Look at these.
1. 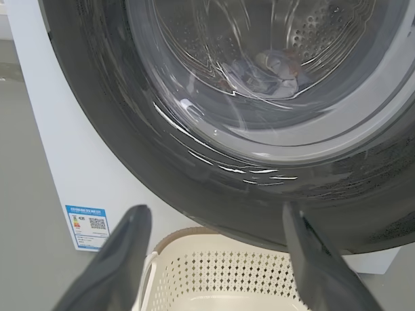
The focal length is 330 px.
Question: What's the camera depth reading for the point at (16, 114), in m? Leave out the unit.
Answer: 1.024

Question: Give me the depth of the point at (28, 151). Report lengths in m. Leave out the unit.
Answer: 0.873

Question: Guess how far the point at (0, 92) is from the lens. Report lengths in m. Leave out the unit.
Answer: 1.132

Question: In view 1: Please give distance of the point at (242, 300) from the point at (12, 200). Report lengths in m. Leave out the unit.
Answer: 0.540

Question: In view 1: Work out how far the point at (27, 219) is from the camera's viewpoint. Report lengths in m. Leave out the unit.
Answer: 0.701

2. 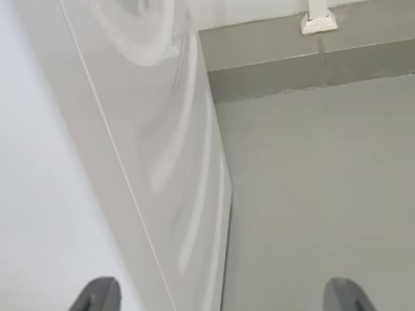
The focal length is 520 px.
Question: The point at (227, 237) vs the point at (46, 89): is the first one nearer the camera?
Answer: no

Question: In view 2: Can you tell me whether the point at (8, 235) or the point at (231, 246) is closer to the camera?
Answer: point at (8, 235)

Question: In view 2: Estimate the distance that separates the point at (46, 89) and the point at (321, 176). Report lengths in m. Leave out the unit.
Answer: 0.602

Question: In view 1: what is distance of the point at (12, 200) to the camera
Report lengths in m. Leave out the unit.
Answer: 0.742

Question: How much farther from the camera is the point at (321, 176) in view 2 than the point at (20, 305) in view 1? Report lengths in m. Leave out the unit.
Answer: 0.257

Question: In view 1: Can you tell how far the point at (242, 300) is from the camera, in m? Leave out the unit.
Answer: 0.557

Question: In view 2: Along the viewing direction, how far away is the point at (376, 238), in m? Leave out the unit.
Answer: 0.660

